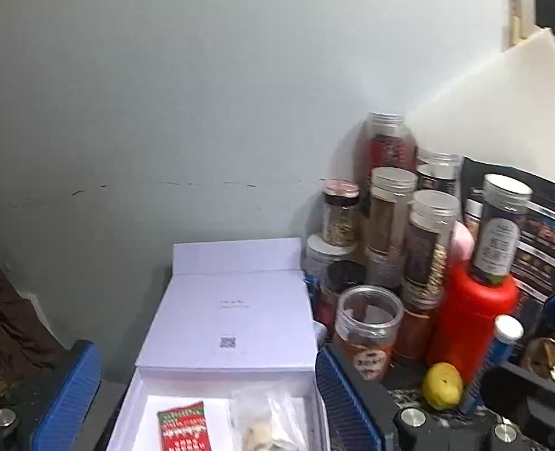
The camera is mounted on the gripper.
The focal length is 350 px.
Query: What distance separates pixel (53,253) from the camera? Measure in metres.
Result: About 0.671 metres.
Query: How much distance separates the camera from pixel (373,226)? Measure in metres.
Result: About 0.460 metres.
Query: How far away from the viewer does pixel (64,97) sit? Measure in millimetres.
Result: About 524 millimetres.
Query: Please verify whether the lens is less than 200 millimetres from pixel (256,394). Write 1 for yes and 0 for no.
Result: 0
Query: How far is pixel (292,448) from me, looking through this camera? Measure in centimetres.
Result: About 34.3 centimetres.
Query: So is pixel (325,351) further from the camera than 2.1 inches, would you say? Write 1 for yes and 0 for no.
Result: 1
